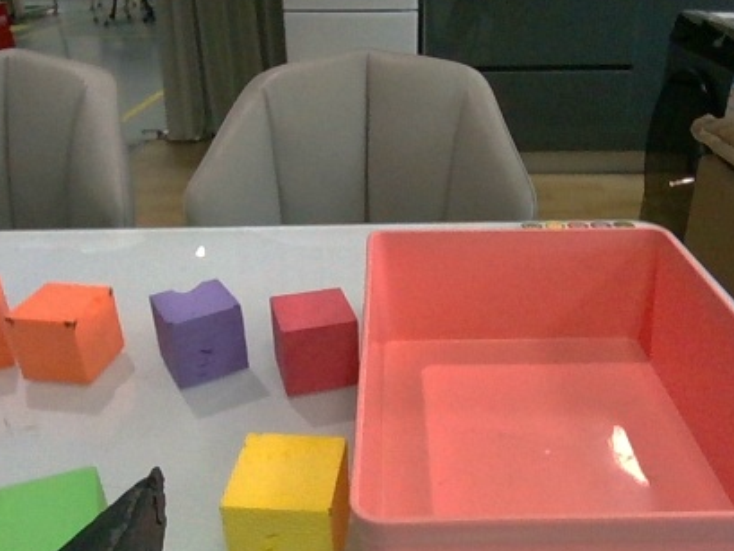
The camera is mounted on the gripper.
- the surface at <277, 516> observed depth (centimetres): 36.8
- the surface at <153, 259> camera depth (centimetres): 81.5
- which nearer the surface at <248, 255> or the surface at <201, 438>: surface at <201, 438>
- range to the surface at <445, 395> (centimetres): 56.1
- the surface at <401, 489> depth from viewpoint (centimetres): 46.9
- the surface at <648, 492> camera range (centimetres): 45.8
